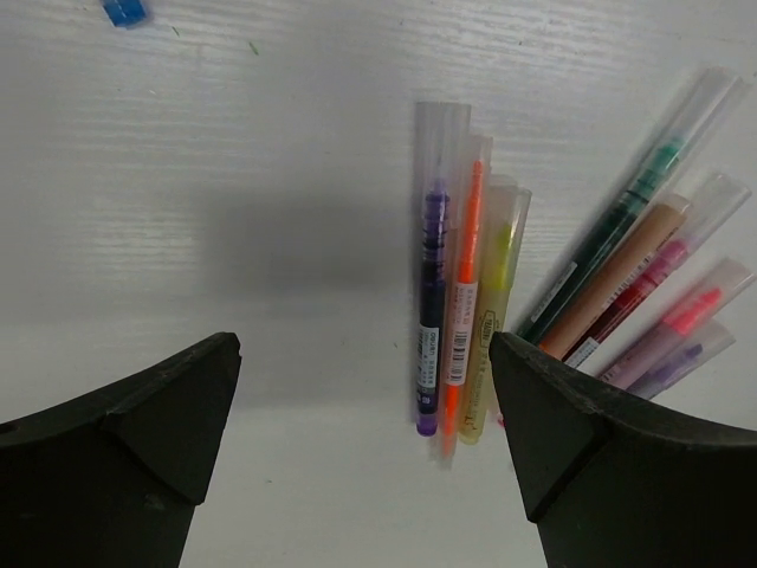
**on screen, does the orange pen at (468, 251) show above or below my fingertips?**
above

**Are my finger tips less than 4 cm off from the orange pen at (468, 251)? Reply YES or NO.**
NO

